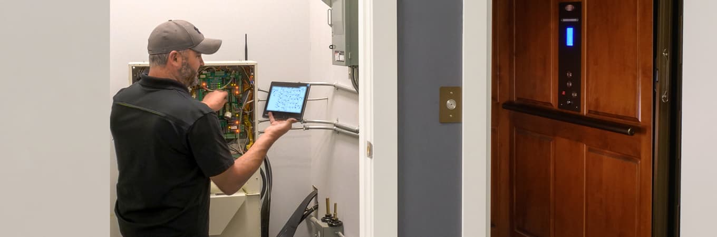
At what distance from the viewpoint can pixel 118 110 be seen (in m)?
2.36

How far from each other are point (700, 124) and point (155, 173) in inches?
76.1

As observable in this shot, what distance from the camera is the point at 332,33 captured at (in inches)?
154

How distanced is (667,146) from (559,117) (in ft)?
2.72

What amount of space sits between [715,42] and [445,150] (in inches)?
38.8

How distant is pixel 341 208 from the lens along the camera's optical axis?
4414mm

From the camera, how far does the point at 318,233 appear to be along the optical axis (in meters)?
4.52

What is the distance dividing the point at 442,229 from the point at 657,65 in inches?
50.7

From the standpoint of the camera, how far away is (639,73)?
288cm

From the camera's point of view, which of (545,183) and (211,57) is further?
(211,57)

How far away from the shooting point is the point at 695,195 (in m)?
2.33

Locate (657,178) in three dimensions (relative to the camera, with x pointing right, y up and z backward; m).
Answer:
(1.28, -0.26, -2.79)

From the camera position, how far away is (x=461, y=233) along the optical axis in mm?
2168

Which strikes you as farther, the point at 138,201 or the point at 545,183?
the point at 545,183

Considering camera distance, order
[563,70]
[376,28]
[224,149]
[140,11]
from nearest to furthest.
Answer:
1. [376,28]
2. [224,149]
3. [563,70]
4. [140,11]

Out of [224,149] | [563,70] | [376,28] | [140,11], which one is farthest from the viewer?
[140,11]

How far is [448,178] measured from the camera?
84.3 inches

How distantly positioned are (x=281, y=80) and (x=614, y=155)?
2.48m

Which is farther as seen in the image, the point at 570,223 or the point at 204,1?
the point at 204,1

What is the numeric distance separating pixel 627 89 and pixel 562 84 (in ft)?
1.86

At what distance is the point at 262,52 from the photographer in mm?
4746

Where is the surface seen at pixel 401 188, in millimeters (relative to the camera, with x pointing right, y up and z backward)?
(141, -227, -2117)

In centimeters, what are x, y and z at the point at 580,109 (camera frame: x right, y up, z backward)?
(116, 5, -340)
